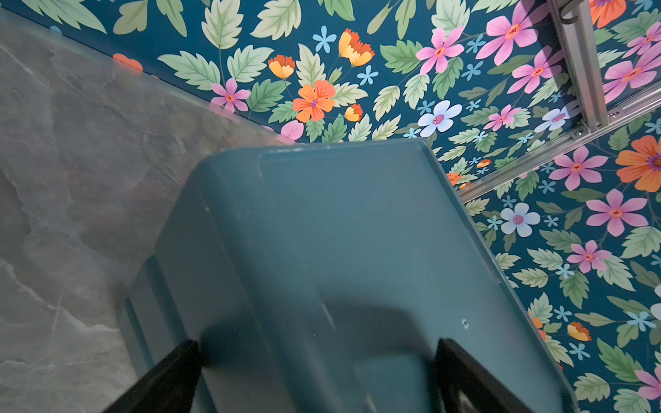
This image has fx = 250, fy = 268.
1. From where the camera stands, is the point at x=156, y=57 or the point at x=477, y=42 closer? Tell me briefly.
the point at x=156, y=57
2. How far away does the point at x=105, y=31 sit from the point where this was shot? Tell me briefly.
About 11.7 in from the camera.
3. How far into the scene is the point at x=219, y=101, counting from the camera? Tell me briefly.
About 15.7 in from the camera.
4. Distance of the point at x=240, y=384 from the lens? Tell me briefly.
Roughly 3.0 in from the viewpoint.
